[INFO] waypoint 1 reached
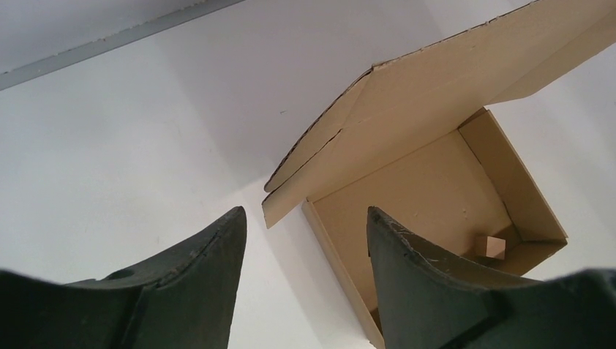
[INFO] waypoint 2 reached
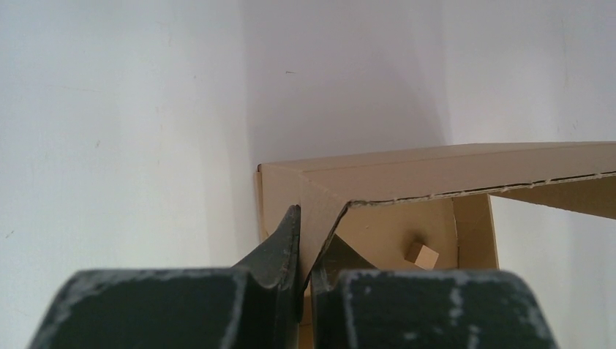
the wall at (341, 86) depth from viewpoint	0.384m
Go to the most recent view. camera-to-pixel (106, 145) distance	0.324m
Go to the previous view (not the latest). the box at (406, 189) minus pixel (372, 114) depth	0.260m
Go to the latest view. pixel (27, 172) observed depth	0.307m
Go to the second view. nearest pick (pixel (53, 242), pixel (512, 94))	pixel (53, 242)
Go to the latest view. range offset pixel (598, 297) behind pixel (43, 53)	0.160m
